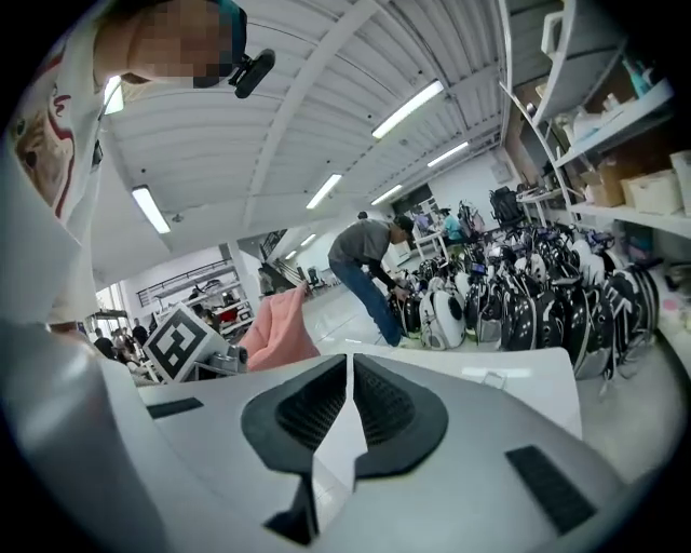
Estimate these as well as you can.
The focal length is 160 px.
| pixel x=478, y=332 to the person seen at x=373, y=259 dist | 3.0 ft |
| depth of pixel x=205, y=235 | 10.4 ft |
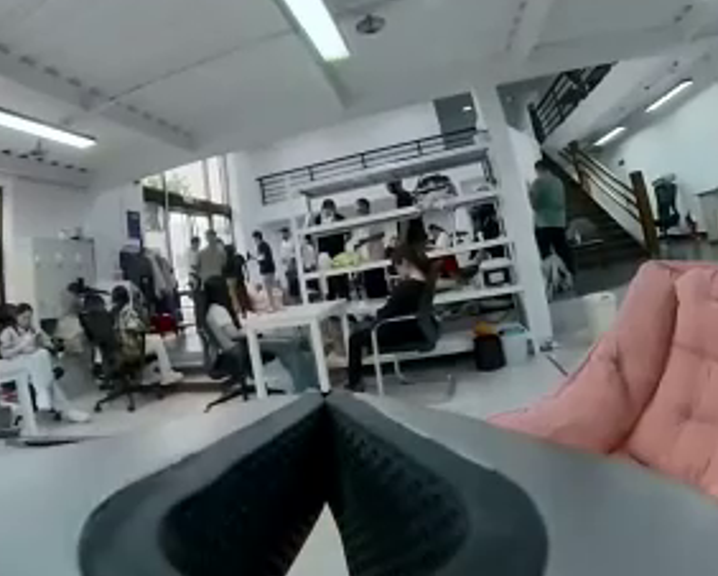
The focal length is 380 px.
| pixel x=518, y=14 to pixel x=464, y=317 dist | 9.6 ft |
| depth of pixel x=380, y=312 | 8.8 ft |
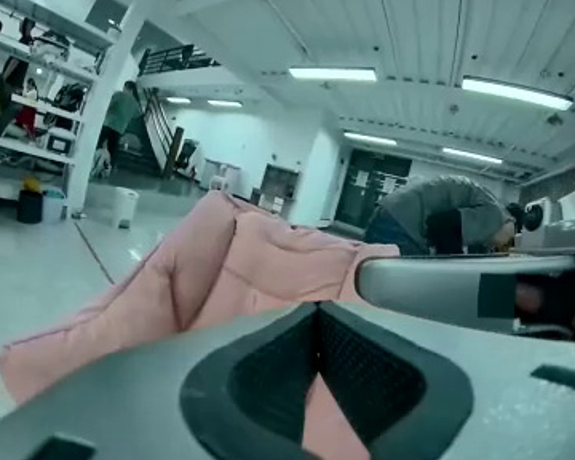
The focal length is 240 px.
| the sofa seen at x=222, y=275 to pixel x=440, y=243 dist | 2.8 ft |
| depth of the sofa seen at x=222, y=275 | 2.3 ft |
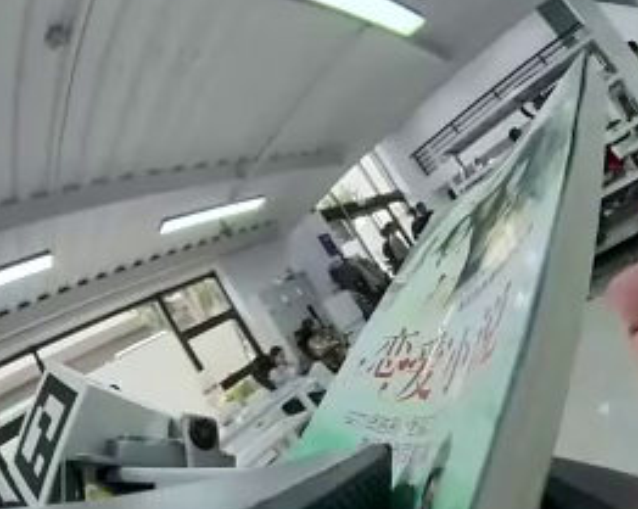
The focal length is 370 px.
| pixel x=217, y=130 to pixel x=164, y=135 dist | 1.6 ft |
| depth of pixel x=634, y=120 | 7.4 ft |
